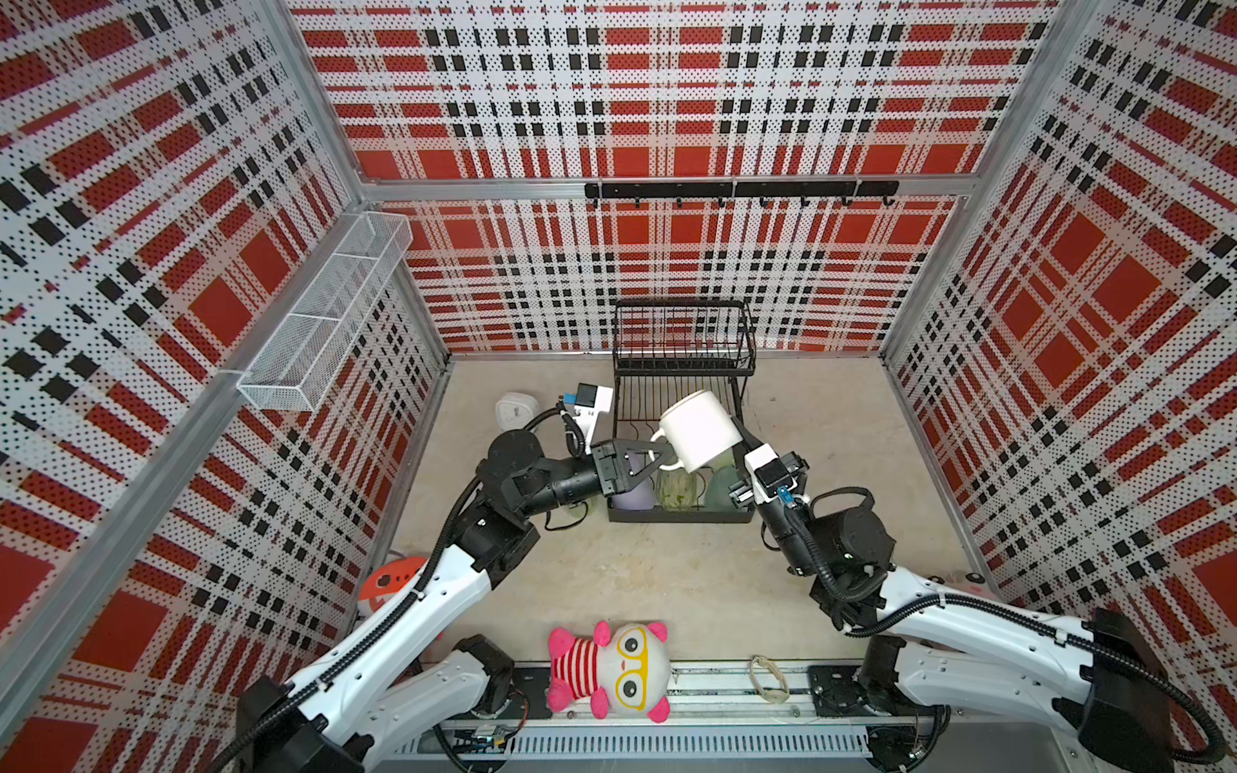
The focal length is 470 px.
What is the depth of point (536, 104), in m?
0.812
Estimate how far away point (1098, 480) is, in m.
0.700
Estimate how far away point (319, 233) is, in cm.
82.4
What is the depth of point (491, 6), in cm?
71.2
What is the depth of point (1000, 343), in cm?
88.9
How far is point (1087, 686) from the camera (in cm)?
41.7
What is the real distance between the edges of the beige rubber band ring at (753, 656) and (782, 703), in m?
0.074
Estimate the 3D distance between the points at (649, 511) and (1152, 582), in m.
0.728
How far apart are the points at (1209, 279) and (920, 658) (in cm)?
57.4
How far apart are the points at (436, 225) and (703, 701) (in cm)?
102.5
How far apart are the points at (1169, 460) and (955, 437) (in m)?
0.414
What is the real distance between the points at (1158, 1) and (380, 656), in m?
1.191
